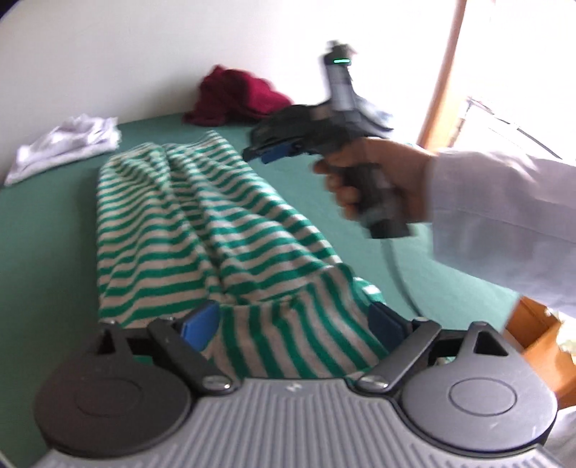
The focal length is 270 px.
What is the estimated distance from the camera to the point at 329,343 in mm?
180

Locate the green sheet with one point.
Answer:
[47, 230]

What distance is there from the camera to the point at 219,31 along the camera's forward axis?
50.8cm

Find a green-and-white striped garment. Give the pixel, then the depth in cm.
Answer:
(187,223), 26.0 cm

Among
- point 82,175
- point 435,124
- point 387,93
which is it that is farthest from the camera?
point 435,124

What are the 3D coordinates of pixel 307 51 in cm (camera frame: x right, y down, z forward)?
(3.1, -57.9, 66.9)

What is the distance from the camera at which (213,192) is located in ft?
1.015

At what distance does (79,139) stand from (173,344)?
1.729 ft

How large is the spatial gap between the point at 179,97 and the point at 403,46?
863mm

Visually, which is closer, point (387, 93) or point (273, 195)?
point (273, 195)

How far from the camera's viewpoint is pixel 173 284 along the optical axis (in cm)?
20.2

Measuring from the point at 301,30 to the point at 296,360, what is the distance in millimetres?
826

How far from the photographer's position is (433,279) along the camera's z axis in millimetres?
290

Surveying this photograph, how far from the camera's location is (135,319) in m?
0.172

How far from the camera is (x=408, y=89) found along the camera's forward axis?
974 mm

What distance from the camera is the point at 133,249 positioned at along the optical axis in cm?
22.2

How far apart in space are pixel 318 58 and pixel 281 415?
35.32 inches

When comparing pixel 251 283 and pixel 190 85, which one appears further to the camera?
pixel 190 85

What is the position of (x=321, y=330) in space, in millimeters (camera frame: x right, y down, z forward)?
(17, 63, 186)
